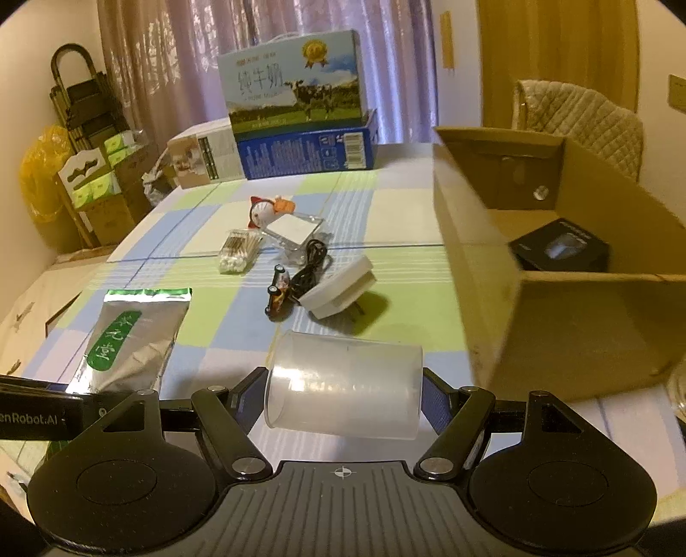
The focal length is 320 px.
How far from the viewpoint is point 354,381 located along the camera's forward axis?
4.90 inches

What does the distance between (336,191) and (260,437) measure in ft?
1.450

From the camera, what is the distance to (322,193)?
0.555 meters

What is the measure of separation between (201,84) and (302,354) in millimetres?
1861

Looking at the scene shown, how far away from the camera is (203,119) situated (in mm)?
1493

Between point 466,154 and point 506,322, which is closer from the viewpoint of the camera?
point 506,322

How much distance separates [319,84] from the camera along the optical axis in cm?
50.6

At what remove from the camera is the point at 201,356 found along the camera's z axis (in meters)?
0.303

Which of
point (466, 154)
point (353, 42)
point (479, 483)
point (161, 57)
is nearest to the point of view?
point (479, 483)

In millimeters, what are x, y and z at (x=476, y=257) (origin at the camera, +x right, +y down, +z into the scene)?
(98, -29, 221)

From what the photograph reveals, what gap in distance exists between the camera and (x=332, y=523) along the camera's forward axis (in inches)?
1.69

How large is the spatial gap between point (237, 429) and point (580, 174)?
0.484 m

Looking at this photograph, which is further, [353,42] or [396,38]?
[396,38]

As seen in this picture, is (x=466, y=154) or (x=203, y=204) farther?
(x=203, y=204)

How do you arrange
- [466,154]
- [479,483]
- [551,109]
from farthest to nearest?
[551,109]
[466,154]
[479,483]

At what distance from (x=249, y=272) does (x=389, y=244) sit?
0.611 feet

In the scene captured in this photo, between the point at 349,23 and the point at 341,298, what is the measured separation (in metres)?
1.526

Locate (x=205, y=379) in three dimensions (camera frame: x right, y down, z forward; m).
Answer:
(-0.130, 0.078, 0.278)

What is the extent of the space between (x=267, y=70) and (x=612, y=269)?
651 millimetres

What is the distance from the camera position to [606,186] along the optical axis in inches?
10.84

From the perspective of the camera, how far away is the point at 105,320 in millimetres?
181

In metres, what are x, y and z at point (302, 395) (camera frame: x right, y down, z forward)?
(-0.016, 0.039, 0.122)

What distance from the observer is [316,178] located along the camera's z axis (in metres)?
0.616
